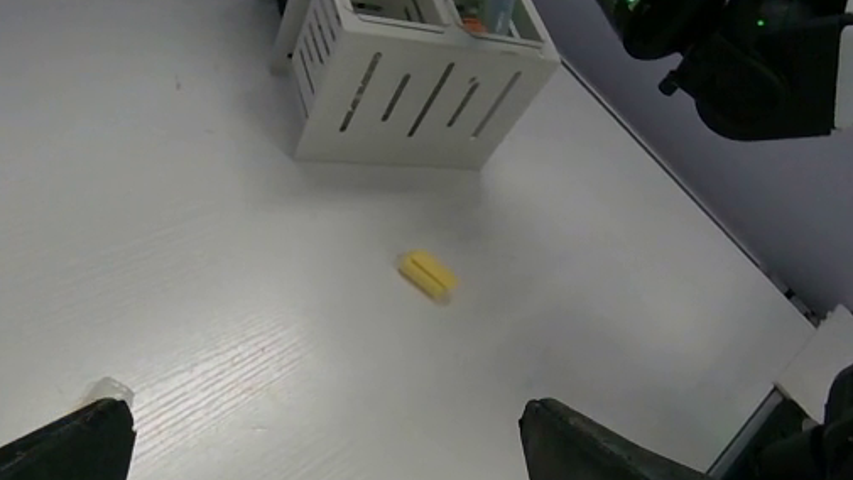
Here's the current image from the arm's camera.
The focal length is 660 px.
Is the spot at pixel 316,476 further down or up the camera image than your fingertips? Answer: Down
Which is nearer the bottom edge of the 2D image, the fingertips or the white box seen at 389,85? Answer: The fingertips
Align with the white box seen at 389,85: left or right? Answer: Right
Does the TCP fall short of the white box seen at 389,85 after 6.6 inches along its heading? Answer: Yes
